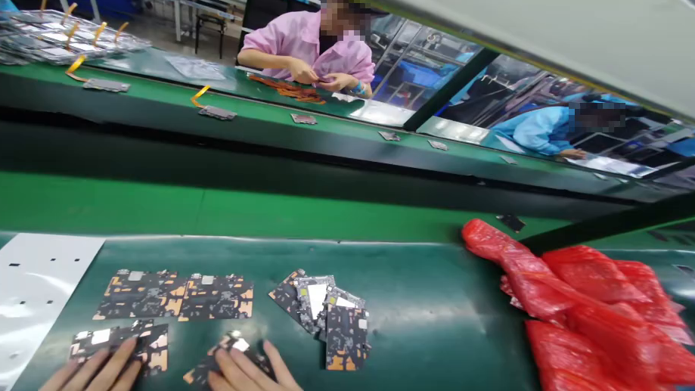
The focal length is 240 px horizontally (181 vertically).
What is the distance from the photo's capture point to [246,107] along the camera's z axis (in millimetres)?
694

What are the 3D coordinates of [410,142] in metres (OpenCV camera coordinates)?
(0.254, -0.300, 1.063)

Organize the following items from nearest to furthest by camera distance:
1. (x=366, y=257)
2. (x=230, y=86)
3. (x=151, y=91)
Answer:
(x=366, y=257) → (x=151, y=91) → (x=230, y=86)

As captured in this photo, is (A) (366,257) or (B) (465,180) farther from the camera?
(B) (465,180)

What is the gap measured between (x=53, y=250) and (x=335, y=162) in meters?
0.886

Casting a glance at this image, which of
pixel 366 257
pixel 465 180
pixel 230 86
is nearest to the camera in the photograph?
pixel 366 257

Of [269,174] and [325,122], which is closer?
[269,174]

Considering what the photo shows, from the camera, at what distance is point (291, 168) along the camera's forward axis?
586 mm

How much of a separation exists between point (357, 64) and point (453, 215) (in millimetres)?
910

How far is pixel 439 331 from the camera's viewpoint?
1.560 feet

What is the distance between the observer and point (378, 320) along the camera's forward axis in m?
0.430

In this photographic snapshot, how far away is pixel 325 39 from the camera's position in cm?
113.3

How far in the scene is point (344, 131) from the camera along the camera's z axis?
2.870 feet

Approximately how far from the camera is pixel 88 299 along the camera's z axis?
0.831ft

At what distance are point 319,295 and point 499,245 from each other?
0.476 metres

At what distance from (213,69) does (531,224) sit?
1.332 m

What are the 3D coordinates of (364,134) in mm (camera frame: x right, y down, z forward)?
(60, -309, 930)

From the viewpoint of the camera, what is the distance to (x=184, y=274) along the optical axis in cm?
32.3

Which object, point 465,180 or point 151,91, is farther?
point 465,180

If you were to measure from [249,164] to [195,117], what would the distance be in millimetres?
262

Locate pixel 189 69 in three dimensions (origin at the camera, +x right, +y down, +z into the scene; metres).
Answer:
(-0.541, -0.581, 0.701)

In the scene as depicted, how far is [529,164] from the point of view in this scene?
59.61 inches

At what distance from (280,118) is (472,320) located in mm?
801
